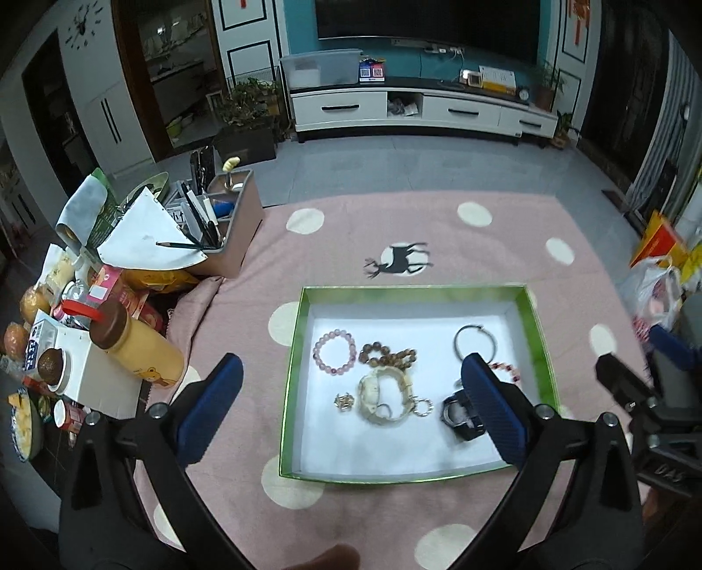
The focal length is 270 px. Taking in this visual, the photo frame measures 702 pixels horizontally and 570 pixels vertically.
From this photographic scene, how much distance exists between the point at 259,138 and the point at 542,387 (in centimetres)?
173.1

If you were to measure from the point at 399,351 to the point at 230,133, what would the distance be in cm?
169.7

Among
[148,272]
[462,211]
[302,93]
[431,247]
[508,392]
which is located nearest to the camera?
[508,392]

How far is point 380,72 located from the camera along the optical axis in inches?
53.18

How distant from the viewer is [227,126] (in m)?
1.494

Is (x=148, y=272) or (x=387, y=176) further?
(x=387, y=176)

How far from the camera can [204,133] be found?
84.13 inches

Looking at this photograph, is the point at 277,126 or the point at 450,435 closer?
the point at 450,435

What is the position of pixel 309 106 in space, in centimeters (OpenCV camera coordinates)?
(-25.9, -107.3, 142.7)

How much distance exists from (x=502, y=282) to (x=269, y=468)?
16.26 inches

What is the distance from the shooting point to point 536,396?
0.768 ft

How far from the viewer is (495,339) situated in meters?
0.318

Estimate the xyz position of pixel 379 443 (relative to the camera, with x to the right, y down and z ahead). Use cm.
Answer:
(3.1, 18.1, 25.4)

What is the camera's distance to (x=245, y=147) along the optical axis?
145.5 cm

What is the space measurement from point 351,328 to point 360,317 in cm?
1.8

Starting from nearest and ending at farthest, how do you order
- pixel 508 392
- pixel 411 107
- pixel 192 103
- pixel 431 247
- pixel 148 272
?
1. pixel 508 392
2. pixel 148 272
3. pixel 431 247
4. pixel 411 107
5. pixel 192 103

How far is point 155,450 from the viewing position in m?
0.046

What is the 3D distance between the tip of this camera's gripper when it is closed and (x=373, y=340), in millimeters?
207

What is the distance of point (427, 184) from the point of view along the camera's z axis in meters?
1.299

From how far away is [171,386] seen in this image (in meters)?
0.290

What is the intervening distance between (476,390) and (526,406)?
0.086 ft

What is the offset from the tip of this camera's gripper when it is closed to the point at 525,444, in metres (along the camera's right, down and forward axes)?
(0.051, 0.014, -0.075)

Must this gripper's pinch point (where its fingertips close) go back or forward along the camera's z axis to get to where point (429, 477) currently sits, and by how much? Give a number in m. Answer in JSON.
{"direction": "forward", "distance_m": 0.046}

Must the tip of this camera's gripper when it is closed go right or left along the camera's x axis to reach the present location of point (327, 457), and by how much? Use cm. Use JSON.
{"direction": "left", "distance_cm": 2.5}

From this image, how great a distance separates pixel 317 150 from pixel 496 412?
1.740 m

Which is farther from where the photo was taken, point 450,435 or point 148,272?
point 148,272

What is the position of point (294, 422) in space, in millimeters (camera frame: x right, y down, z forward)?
(-56, 141, 233)
